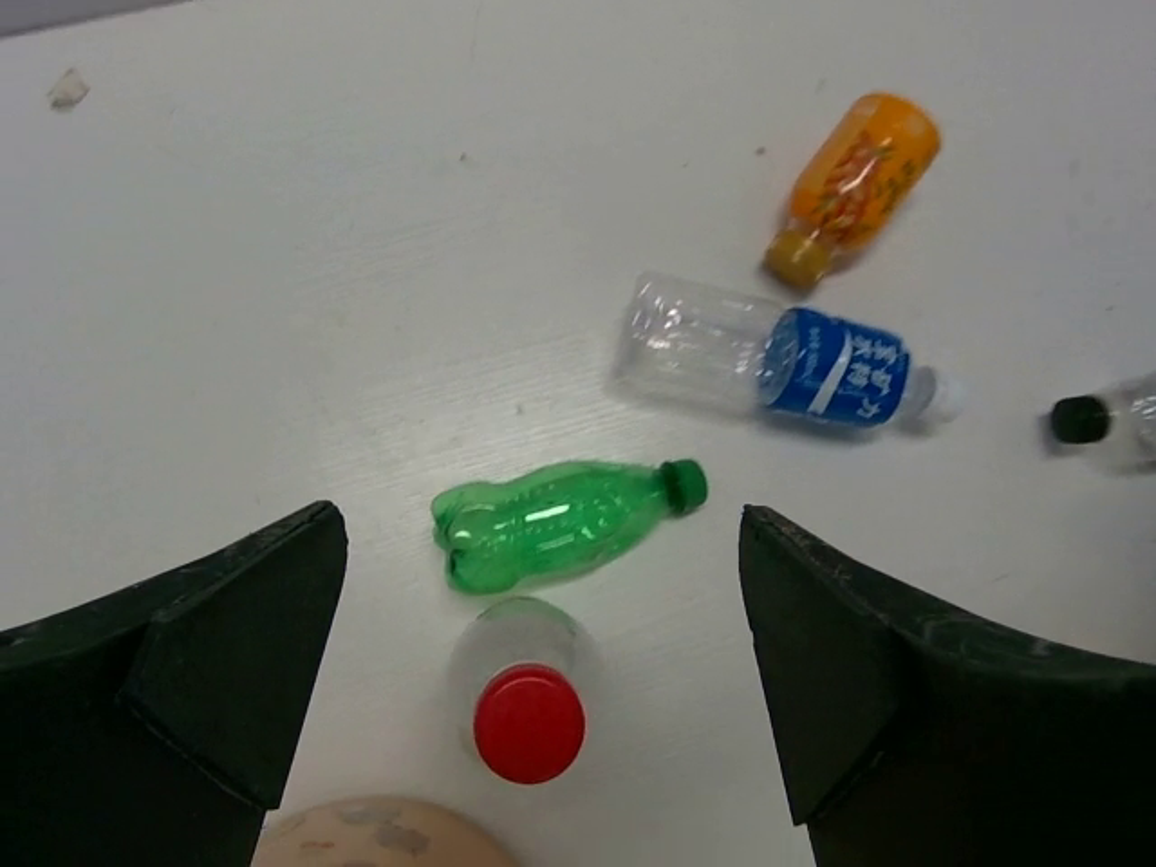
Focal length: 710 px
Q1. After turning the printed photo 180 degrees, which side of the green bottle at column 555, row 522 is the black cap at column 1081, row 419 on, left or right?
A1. left

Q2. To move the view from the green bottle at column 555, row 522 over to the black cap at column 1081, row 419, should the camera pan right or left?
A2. right

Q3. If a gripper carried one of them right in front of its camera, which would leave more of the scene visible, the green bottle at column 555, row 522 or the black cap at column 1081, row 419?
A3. the black cap

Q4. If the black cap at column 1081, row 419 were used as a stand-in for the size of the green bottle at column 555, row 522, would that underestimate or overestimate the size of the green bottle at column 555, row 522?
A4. underestimate

